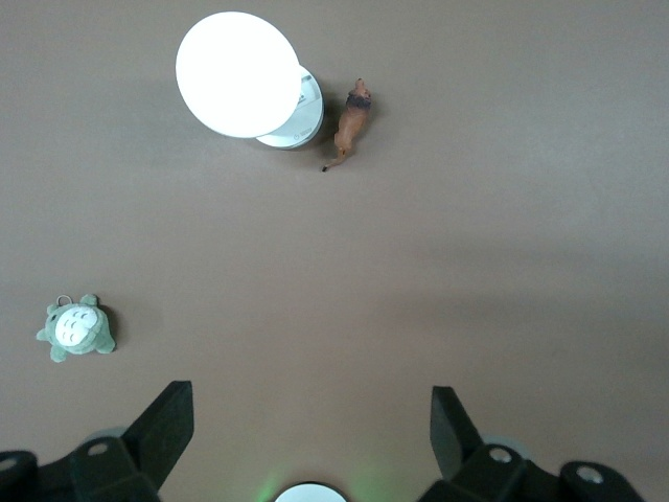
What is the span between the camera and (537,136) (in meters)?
0.596

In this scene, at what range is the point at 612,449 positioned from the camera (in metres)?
0.678

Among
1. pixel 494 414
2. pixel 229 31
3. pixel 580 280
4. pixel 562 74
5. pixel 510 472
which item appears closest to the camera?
pixel 510 472

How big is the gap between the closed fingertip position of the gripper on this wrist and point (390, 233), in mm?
480

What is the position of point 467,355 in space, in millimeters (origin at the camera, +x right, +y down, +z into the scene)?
(211, 161, 655)

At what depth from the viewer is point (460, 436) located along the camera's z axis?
0.116m

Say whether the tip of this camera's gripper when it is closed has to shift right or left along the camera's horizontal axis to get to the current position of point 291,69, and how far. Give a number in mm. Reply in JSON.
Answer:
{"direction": "left", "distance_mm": 35}

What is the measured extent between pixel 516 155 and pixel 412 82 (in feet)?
0.622

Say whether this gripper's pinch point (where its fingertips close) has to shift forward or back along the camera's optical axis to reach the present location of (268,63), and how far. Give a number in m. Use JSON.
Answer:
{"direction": "forward", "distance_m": 0.223}

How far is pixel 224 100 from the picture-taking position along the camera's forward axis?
0.381m

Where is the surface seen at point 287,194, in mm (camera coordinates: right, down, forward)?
(-76, -94, 621)

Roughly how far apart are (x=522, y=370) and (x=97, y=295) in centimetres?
70.3

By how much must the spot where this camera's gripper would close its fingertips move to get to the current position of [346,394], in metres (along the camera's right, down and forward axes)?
(0.025, 0.169, 0.508)

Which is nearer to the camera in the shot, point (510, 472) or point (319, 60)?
point (510, 472)

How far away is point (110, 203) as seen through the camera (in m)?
0.629

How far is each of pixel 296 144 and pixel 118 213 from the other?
0.305 meters

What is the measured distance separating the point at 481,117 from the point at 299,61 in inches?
10.99

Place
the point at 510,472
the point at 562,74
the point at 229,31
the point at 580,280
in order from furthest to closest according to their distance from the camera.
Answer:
the point at 580,280 > the point at 562,74 > the point at 229,31 > the point at 510,472

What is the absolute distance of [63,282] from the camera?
0.654m

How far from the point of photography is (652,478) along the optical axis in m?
0.686

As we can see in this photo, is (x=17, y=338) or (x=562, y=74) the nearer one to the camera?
(x=562, y=74)

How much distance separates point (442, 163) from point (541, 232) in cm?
18.8

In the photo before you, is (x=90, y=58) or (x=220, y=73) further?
(x=90, y=58)

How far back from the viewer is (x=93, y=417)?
0.696 m

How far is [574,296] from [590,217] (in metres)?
0.126

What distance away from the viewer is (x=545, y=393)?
0.663 metres

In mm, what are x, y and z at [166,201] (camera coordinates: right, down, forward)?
(-266, -84, 627)
